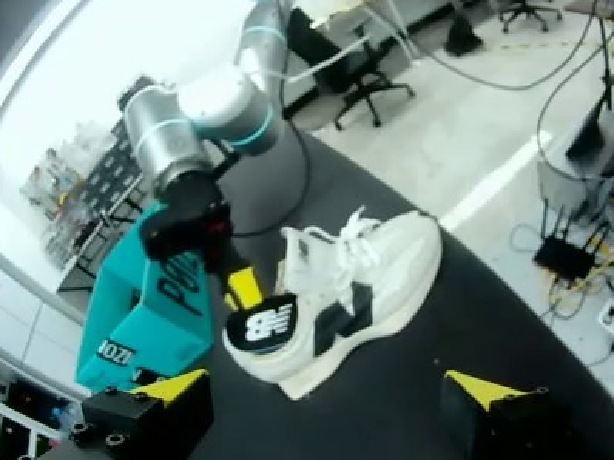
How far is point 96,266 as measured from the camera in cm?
329.7

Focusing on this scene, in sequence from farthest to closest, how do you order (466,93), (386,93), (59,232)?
(59,232), (386,93), (466,93)

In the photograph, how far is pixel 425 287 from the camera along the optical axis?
0.349 m

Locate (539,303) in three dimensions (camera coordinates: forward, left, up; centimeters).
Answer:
(80.5, -71.7, -21.7)

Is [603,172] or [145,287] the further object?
[603,172]

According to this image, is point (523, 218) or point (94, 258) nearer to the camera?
point (523, 218)

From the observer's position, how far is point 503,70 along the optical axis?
5.989 ft

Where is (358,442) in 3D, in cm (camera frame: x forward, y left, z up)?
(29.5, -5.3, -22.8)

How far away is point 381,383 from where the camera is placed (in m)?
0.326

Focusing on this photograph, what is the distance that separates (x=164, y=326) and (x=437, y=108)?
6.853 feet

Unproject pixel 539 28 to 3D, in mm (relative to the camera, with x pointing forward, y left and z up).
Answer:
(1909, -1979, 1839)

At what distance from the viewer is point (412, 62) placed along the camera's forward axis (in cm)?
264.5

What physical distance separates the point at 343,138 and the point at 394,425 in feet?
7.514

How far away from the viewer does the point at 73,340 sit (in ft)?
8.470

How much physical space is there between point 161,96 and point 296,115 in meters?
3.032

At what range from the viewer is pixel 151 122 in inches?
16.14

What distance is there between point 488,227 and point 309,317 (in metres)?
1.144

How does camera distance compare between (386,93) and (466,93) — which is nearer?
(466,93)

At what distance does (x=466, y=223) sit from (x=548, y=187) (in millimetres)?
459

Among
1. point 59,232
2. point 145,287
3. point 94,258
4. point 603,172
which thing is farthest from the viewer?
point 94,258

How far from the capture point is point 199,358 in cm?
53.6

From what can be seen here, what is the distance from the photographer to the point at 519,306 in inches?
11.26

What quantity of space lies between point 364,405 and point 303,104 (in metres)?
3.386
